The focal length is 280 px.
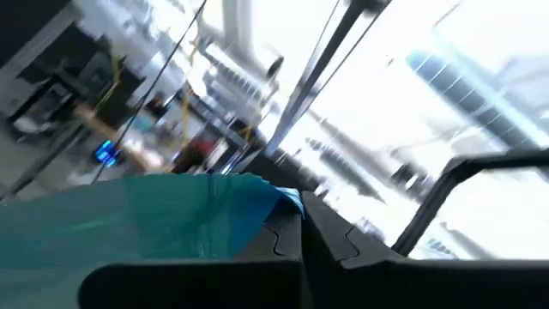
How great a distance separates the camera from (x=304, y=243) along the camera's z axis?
0.09m

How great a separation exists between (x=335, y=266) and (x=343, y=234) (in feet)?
0.03

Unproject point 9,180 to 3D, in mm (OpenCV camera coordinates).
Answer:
(-2568, 220, 2639)

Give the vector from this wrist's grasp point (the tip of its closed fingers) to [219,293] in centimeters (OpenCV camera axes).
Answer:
(-1.7, -0.2, -7.4)

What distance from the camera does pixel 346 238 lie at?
2.67 inches

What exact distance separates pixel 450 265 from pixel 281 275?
22 millimetres

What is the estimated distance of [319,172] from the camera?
14.394ft

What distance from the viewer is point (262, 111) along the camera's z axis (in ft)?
14.29

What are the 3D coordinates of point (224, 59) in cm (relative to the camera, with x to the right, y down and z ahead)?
(-80.2, -150.2, 424.5)

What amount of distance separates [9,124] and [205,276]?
4756 mm

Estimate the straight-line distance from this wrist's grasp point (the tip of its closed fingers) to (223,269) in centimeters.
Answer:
7.7

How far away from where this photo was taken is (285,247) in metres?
0.06

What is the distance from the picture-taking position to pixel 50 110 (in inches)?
138.86

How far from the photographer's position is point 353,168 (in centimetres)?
433.8

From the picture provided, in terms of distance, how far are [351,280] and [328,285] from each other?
0.67 inches

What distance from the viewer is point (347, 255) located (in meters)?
0.06

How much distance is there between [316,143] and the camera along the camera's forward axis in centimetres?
436.4

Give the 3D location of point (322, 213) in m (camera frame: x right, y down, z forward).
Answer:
(0.014, 0.017, 0.084)

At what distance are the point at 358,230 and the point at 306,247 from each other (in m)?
0.02
